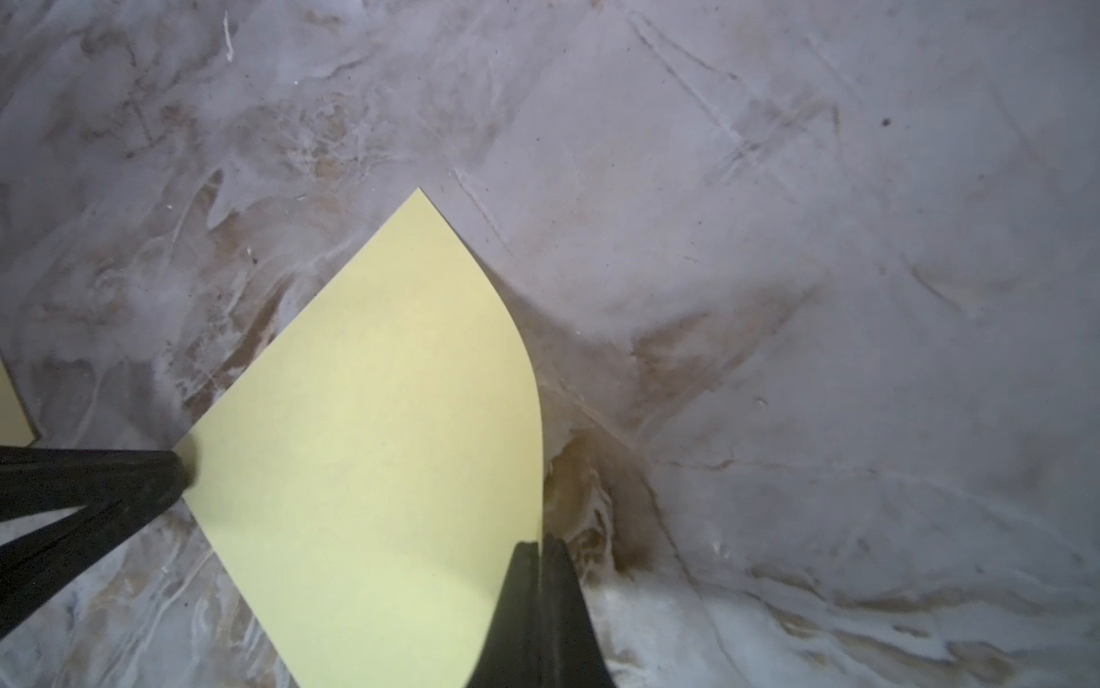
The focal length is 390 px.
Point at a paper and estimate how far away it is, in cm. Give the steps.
Pixel: (364, 497)
Endpoints: (262, 625), (524, 349)
Size in pixels = √((524 - 262)² + (625 - 349)²) = 381 px
Physical size ≈ 13.8 cm
Depth = focal length · physical size / size in pixels = 390 · 13.8 / 381 = 14.1 cm
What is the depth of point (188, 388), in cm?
14.9
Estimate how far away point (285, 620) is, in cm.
14.1
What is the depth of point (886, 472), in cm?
10.9
